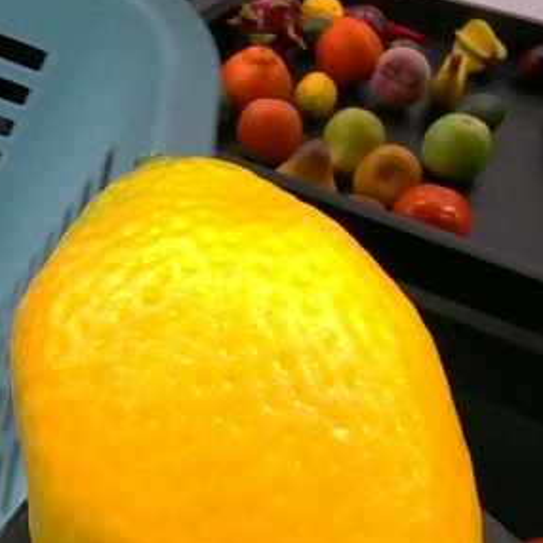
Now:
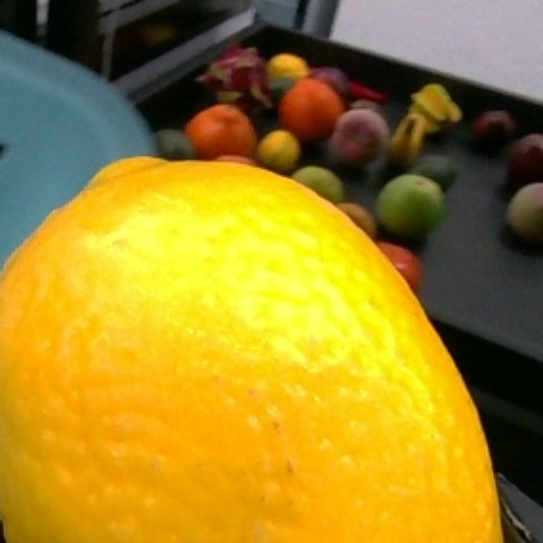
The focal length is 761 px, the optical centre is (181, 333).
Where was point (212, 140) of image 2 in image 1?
[246, 84]
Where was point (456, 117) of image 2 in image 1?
[501, 53]
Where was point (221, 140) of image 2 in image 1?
[256, 83]
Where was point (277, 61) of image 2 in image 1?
[311, 1]
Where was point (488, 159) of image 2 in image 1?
[536, 96]
